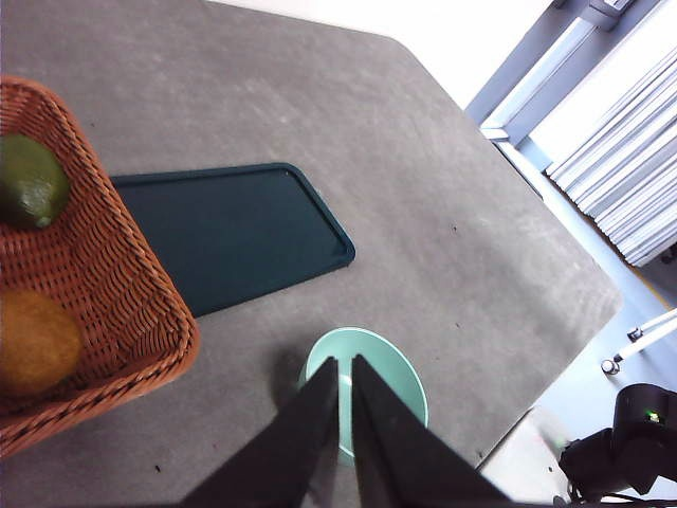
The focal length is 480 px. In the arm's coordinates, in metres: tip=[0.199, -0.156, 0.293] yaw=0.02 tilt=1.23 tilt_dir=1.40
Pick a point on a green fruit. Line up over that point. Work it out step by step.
Green fruit: at (34, 182)
Spot straight below the gripper: below the picture
Error right in the picture ~ -0.161 m
Error up in the picture ~ 0.226 m
Picture right, in the arm's axes = (cos(yaw), sin(yaw)) = (cos(0.02), sin(0.02)) = (1.000, 0.020)
Picture up, in the arm's axes = (-sin(yaw), cos(yaw)) = (-0.020, 1.000)
Move = error right * picture right + error up * picture up = -0.161 * (1.000, 0.020) + 0.226 * (-0.020, 1.000) = (-0.166, 0.223) m
New position = tip + move = (0.199, -0.156) + (-0.166, 0.223) = (0.033, 0.067) m
Distance to move = sqrt((-0.166)**2 + 0.223**2) = 0.278 m
Lined up to begin with (within 0.02 m)? 0.278 >= 0.02, so no
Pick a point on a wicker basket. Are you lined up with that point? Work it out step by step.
Wicker basket: at (92, 261)
Spot straight below the gripper: below the picture
Error right in the picture ~ -0.107 m
Error up in the picture ~ 0.204 m
Picture right, in the arm's axes = (cos(yaw), sin(yaw)) = (cos(0.02), sin(0.02)) = (1.000, 0.020)
Picture up, in the arm's axes = (-sin(yaw), cos(yaw)) = (-0.020, 1.000)
Move = error right * picture right + error up * picture up = -0.107 * (1.000, 0.020) + 0.204 * (-0.020, 1.000) = (-0.111, 0.202) m
New position = tip + move = (0.199, -0.156) + (-0.111, 0.202) = (0.088, 0.046) m
Distance to move = sqrt((-0.111)**2 + 0.202**2) = 0.230 m
Lined up (within 0.02 m)? 0.230 >= 0.02, so no
